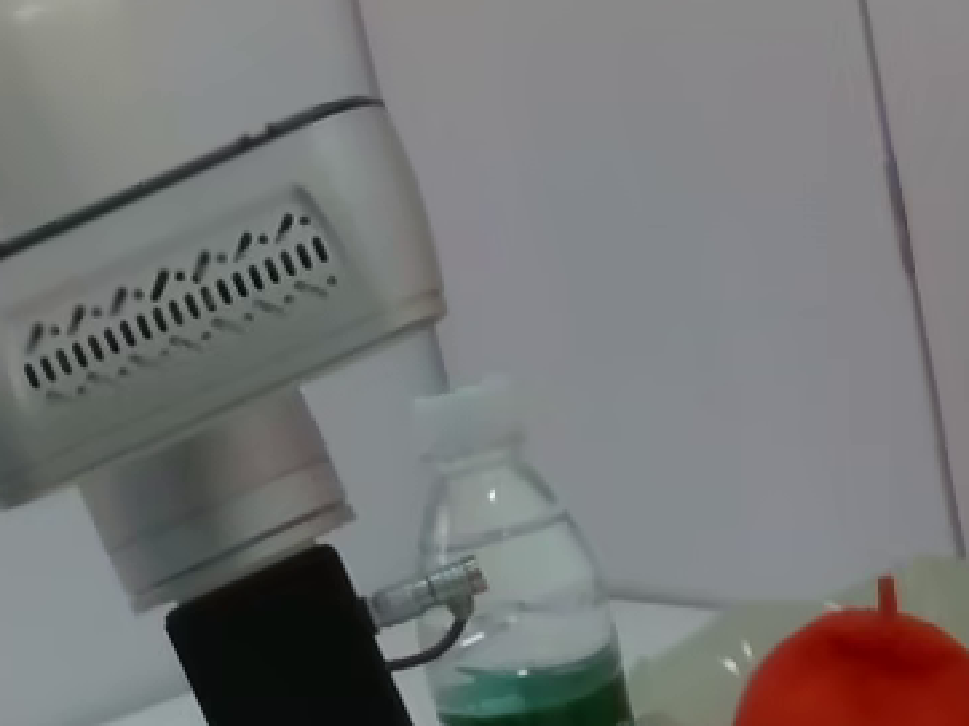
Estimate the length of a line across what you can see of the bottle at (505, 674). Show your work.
Physical size ≈ 5.7 cm
Opposite edges: (434, 690), (620, 649)
Apparent size = √((620 − 434)² + (690 − 649)²) = 190 px
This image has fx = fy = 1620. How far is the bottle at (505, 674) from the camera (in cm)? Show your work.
Depth = focal length × physical size / apparent size = 1620 × 5.7 / 190 = 48.6 cm
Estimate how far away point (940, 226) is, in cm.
65.1
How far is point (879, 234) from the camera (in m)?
0.679
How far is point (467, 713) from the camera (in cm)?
48.3
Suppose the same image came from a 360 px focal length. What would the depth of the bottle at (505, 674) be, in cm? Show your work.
Depth = focal length × physical size / apparent size = 360 × 5.7 / 190 = 10.8 cm
